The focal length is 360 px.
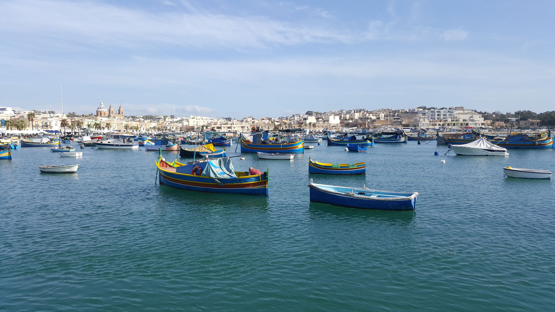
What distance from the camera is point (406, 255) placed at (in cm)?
1558

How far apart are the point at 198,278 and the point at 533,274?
12.8 meters

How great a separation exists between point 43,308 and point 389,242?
46.5 ft

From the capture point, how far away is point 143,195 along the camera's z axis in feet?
94.5

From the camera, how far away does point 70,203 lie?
25.5m

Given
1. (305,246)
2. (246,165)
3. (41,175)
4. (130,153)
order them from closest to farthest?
(305,246), (41,175), (246,165), (130,153)

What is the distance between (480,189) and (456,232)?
14497 millimetres

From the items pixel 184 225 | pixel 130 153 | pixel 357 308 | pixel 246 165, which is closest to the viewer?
pixel 357 308

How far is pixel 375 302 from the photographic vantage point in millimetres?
11727

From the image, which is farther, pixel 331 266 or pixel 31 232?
pixel 31 232

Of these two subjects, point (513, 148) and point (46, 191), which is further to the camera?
point (513, 148)

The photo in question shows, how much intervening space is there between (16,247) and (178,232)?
7.23 meters

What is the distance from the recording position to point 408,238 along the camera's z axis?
1786 centimetres

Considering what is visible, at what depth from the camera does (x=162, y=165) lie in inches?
1319

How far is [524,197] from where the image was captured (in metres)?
27.1

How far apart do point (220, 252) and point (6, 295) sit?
771cm

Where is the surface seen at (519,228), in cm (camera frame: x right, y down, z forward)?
(1308, 393, 1923)

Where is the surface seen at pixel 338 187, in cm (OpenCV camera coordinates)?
(440, 226, 2566)

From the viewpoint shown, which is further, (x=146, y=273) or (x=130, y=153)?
(x=130, y=153)

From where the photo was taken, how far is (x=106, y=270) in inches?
551

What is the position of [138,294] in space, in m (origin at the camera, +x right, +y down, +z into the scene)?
(-4.77, 4.76, 12.24)

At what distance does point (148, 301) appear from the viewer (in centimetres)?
1179

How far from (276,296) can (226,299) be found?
5.62 feet
